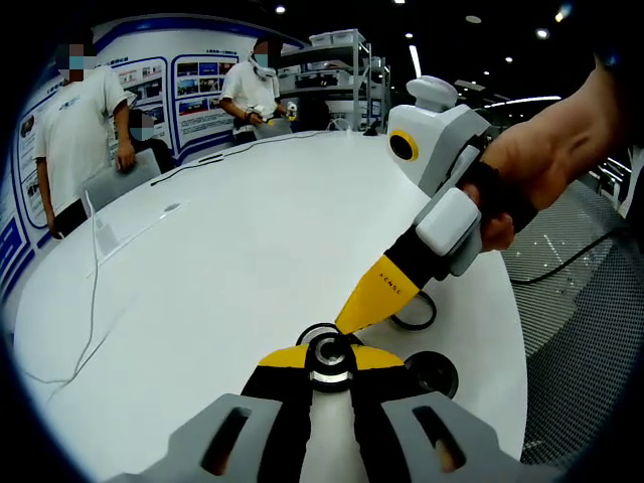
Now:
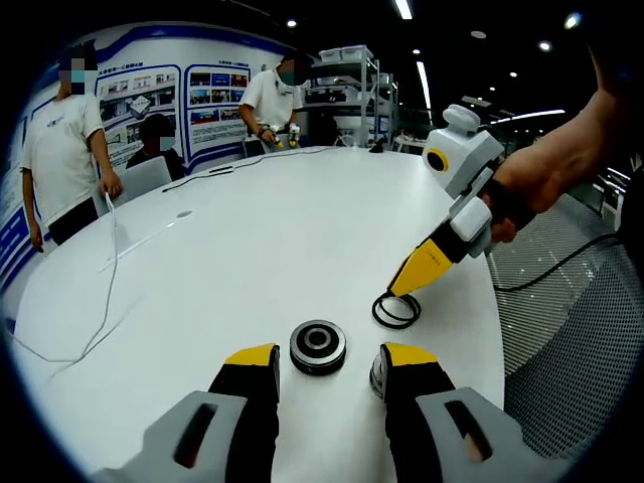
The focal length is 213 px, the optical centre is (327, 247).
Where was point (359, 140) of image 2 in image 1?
[353, 123]
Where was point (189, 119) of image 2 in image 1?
[177, 110]
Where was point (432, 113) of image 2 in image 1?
hidden
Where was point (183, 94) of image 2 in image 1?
[170, 85]
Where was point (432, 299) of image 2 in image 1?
[448, 297]
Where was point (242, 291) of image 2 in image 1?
[235, 293]
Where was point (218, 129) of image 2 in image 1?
[208, 118]
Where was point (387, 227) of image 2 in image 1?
[391, 214]
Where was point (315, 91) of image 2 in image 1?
[306, 75]
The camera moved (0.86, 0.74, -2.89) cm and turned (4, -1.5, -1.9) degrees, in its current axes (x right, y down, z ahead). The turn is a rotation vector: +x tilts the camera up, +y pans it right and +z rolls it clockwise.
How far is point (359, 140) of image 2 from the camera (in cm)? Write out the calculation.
Match in image 1: (353, 123)
Lens distortion: too large to triangulate
Depth ≈ 232.9 cm
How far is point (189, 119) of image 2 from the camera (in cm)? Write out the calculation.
Match in image 1: (177, 110)
Lens distortion: too large to triangulate
Depth ≈ 164.3 cm
